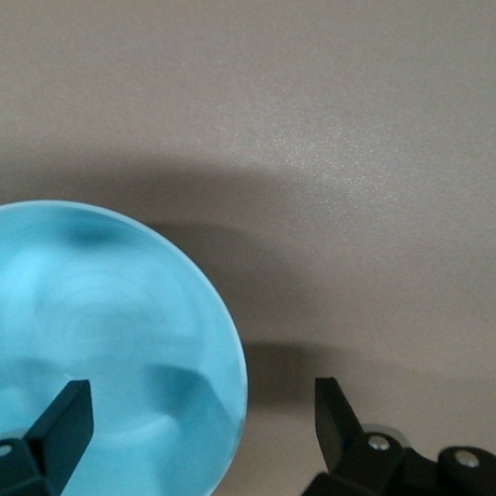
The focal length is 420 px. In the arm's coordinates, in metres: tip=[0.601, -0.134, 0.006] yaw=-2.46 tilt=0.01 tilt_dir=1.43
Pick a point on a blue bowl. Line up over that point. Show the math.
Blue bowl: pixel (30, 297)
Where the gripper would land: (204, 388)
Error right in the image ≈ -0.072 m
Error up in the image ≈ 0.035 m
Image right, in the arm's axes = (cos(yaw), sin(yaw)) = (cos(-2.46), sin(-2.46)) = (-0.777, -0.630)
Image up, in the arm's axes = (-sin(yaw), cos(yaw)) = (0.630, -0.777)
Move = error right * image right + error up * image up = -0.072 * (-0.777, -0.630) + 0.035 * (0.630, -0.777) = (0.078, 0.018) m
New position = tip + move = (0.601, -0.134) + (0.078, 0.018) = (0.679, -0.116) m
Length of the move = sqrt(0.078^2 + 0.018^2) = 0.080 m
Already lined up (within 0.02 m)? 0.080 >= 0.02, so no
